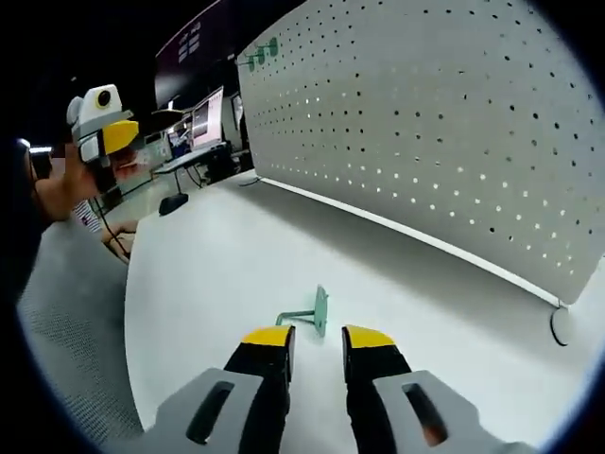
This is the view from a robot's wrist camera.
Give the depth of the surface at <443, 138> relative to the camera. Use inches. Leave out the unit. 6.1
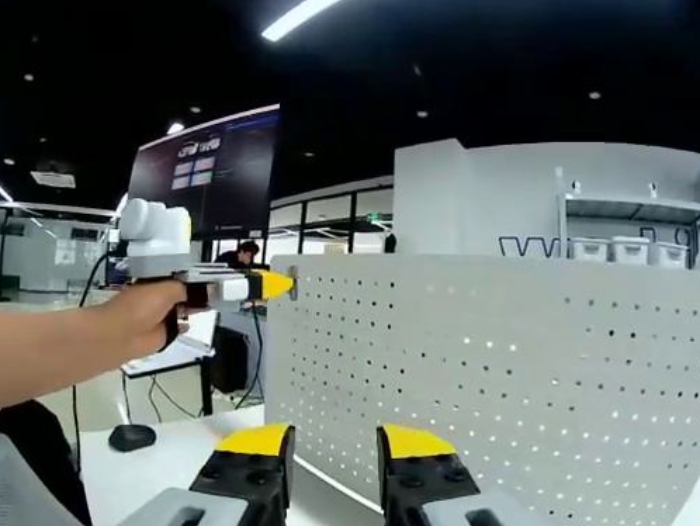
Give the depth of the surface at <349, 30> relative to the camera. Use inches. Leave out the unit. 64.4
